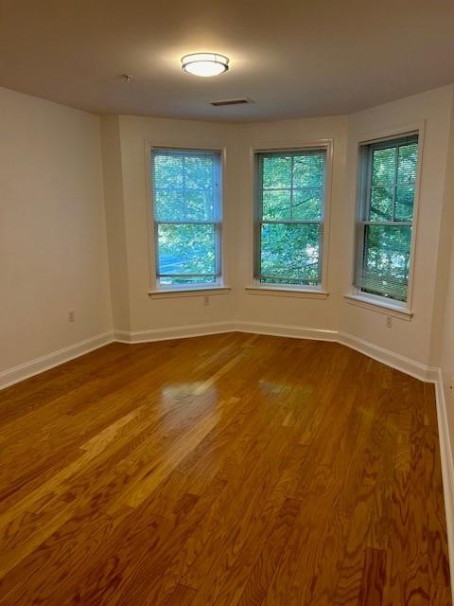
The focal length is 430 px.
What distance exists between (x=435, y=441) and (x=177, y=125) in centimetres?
378

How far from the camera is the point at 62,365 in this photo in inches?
163

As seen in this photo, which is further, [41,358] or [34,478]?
[41,358]

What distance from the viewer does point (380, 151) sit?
13.6ft

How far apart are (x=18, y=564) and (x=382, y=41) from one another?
3.17 metres

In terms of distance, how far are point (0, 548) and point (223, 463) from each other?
3.84ft

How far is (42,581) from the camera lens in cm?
172

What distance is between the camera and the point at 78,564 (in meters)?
1.81

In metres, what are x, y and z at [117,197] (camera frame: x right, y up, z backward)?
(-1.14, 1.10, -4.54)

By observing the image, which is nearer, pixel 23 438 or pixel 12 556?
pixel 12 556

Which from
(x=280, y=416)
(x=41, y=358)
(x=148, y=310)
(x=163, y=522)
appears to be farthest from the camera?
(x=148, y=310)

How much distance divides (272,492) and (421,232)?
2.56 m

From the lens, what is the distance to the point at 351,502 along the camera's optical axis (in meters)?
2.20

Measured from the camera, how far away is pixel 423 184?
362 centimetres

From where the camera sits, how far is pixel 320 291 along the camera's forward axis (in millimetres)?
4848

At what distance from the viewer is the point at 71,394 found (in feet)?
11.4

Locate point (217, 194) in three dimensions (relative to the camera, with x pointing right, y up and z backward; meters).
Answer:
(-0.11, 1.22, -4.90)

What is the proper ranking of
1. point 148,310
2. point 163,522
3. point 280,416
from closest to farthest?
point 163,522, point 280,416, point 148,310

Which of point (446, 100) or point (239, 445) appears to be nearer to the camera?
point (239, 445)

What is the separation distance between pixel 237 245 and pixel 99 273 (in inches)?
62.7

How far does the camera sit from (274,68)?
115 inches

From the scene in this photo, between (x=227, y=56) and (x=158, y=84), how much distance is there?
2.70 feet

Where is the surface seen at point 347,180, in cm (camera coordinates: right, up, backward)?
(124, 126, -446)
